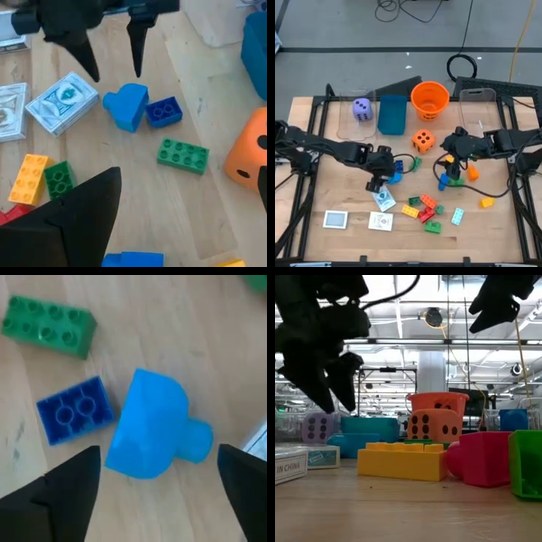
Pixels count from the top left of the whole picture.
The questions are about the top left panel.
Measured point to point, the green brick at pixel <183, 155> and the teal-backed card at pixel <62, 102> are 19.7 cm apart.
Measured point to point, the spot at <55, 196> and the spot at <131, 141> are 12.1 cm apart.
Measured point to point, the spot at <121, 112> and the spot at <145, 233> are 16.1 cm apart.
